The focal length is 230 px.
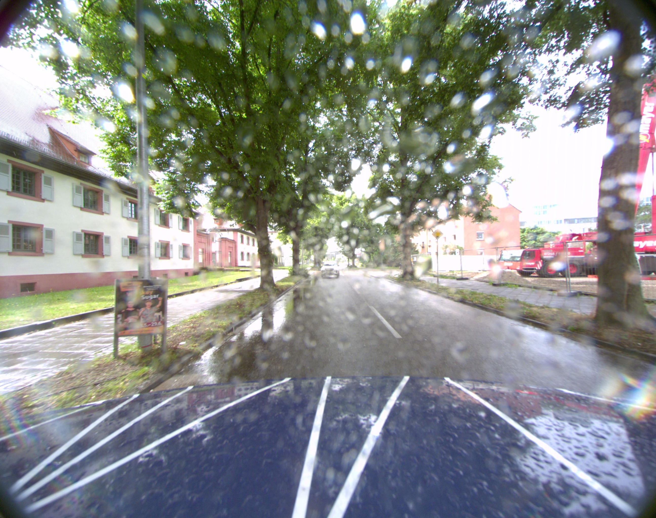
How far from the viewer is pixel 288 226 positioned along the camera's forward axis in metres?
20.5

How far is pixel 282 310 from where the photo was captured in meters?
7.85

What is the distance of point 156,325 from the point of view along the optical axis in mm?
3615

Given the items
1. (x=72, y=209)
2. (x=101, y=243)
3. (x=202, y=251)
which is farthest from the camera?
(x=202, y=251)

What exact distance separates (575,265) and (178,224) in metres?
28.7

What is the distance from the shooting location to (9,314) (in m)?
6.44

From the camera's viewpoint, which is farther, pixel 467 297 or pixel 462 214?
pixel 462 214

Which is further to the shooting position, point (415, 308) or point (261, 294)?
point (261, 294)

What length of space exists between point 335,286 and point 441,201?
8.47m

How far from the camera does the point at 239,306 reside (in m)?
7.91

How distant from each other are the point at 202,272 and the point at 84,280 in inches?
452

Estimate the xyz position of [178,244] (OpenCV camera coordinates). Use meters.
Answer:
(-15.24, -1.76, 23.35)

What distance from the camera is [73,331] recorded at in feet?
17.5

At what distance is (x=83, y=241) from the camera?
46.7 ft

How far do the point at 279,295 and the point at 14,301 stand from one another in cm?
1071

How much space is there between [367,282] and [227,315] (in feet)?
37.5

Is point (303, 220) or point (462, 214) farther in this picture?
point (303, 220)

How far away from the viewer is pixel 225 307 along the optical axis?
7871 millimetres

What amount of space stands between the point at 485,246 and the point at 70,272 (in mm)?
47534

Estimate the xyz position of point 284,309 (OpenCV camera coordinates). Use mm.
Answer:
(-1555, 1661, 7949)

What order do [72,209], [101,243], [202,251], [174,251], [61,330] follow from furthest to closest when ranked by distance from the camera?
1. [202,251]
2. [174,251]
3. [101,243]
4. [72,209]
5. [61,330]

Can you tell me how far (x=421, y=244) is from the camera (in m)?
55.1

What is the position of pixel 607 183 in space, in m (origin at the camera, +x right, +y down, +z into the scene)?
(5.11, -1.44, 4.23)
